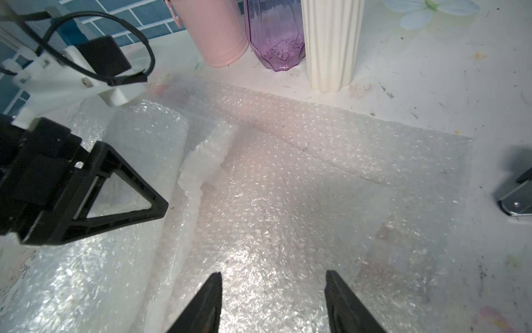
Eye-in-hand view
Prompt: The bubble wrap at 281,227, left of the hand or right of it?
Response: Should be right.

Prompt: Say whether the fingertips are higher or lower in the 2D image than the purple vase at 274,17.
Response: In the 2D image, the fingertips appear lower than the purple vase at 274,17.

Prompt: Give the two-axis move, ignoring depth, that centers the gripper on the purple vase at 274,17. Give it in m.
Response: Move the gripper 0.005 meters right and 0.144 meters up.

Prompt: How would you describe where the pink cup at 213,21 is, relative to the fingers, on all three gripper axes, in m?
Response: 0.083 meters left, 0.150 meters up and 0.273 meters forward in the gripper frame.

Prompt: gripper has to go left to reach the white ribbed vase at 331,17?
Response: no

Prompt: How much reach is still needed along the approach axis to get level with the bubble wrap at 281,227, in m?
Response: Roughly 0.091 meters ahead of the tips.

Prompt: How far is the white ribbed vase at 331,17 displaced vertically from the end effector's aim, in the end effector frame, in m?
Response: 0.130 meters up.

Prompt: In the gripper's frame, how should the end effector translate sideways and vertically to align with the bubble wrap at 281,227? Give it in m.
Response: The sideways and vertical offset from the gripper's axis to the bubble wrap at 281,227 is 0.013 meters right and 0.049 meters down.

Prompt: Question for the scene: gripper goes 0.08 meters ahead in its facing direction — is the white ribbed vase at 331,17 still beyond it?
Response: yes

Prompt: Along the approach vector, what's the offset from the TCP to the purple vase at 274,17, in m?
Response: Roughly 0.222 meters.

